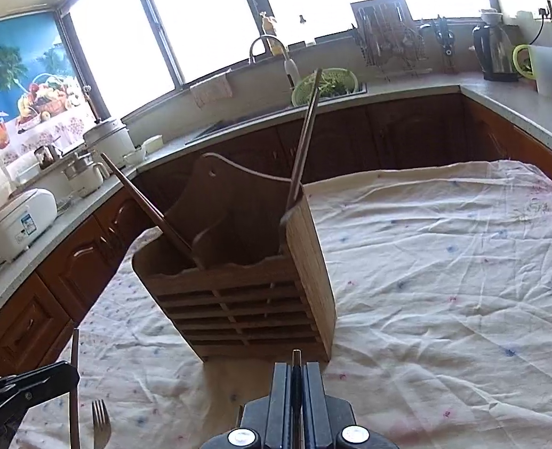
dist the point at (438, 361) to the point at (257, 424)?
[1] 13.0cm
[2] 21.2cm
2
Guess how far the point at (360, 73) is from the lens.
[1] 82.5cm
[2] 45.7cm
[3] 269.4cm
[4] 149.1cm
4
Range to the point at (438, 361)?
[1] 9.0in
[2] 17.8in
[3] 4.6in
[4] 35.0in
1
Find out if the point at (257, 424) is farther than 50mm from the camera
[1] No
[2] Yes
2
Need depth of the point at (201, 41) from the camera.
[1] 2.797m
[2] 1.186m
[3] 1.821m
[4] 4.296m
3
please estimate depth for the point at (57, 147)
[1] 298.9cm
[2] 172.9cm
2
